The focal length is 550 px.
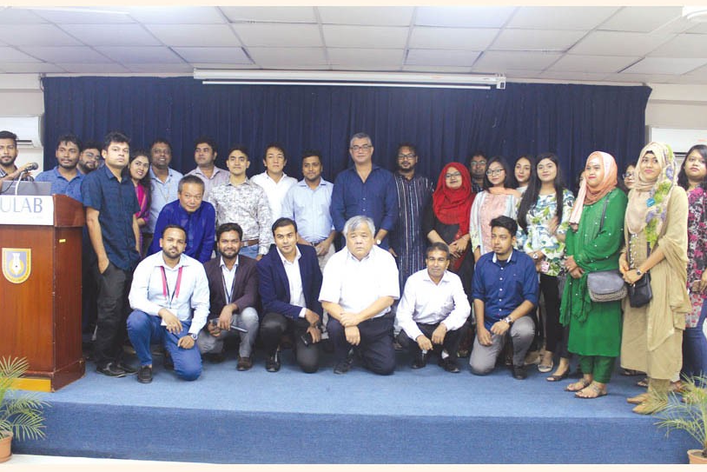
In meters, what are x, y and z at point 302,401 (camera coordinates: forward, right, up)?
(2.87, -0.27, -0.86)

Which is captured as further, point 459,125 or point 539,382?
point 459,125

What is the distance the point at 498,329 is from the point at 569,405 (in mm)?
680

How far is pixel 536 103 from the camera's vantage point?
16.4ft

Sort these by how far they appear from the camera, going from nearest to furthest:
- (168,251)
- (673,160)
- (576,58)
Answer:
(673,160)
(168,251)
(576,58)

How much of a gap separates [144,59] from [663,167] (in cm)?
393

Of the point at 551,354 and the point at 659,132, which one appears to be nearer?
the point at 551,354

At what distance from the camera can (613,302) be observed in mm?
2971

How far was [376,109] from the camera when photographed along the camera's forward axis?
196 inches

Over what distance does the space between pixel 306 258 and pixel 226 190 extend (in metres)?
0.89

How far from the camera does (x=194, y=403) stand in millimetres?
2798

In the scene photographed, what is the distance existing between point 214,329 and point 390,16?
2303 mm

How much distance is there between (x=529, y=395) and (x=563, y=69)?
2.92 meters

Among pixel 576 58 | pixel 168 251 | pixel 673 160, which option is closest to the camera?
pixel 673 160

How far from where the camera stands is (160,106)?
4998mm

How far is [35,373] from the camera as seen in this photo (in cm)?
297

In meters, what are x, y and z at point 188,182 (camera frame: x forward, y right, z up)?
(3.67, -1.10, 0.36)

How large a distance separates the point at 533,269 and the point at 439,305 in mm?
636

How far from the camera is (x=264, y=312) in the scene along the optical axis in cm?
366

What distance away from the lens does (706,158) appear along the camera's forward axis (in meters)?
2.98

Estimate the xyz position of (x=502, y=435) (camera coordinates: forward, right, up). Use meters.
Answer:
(2.67, 0.72, -0.97)

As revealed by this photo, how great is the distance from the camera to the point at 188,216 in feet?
12.3

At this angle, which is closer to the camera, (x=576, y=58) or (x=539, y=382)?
(x=539, y=382)
